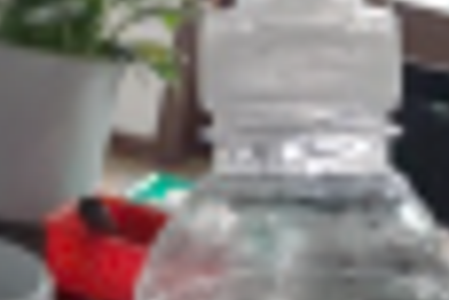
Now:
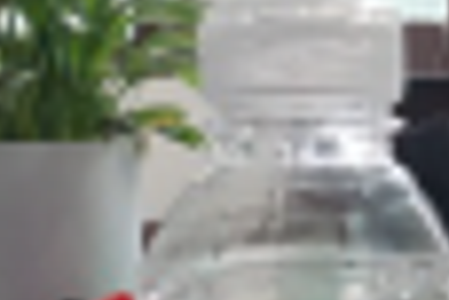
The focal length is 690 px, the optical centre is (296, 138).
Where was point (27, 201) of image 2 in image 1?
[29, 102]
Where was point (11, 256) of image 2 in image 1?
[3, 146]
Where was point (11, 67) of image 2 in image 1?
out of view
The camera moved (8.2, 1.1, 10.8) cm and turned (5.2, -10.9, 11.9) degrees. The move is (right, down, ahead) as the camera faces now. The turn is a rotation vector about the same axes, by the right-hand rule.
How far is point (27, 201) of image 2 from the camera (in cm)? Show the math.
In image 1: (29, 102)
Lens distortion: too large to triangulate
Estimated depth ≈ 47.4 cm
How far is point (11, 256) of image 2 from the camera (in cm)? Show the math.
In image 1: (3, 146)
Lens distortion: too large to triangulate
Estimated depth ≈ 48.3 cm
